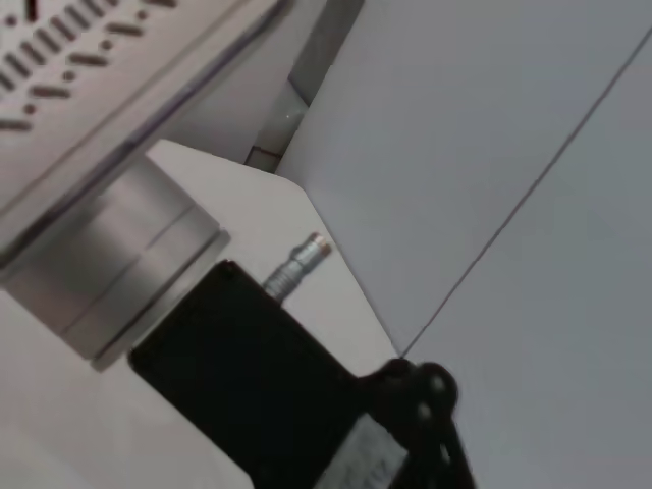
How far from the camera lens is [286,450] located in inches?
7.74

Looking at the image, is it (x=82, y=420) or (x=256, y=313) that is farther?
(x=82, y=420)

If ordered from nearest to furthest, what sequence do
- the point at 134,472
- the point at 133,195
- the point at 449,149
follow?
the point at 133,195, the point at 134,472, the point at 449,149

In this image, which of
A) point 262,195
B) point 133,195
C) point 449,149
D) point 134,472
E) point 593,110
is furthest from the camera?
point 262,195

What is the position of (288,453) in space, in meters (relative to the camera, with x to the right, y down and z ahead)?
(-0.014, 0.066, 0.197)

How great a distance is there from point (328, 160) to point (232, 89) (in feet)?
0.54

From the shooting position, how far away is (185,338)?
189 mm

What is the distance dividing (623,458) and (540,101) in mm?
281

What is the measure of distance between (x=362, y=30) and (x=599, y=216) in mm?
443

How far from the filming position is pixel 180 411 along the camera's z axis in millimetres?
188

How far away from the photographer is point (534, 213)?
1.653ft

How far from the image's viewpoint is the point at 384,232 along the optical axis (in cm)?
66.5

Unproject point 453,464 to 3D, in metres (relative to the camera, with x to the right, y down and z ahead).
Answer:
(0.043, 0.077, 0.219)

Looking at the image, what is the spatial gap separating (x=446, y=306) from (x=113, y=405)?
30.4 cm

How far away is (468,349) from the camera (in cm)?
53.8

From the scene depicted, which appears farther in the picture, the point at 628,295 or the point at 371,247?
the point at 371,247

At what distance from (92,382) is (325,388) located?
0.26 metres

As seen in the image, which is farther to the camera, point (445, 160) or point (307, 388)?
point (445, 160)

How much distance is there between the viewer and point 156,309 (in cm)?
17.7

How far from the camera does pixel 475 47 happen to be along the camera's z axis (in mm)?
591

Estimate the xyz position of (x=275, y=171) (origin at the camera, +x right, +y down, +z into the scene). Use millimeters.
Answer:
(-89, -115, 953)

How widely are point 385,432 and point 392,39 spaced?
0.60m

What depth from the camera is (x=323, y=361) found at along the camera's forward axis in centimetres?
20.2
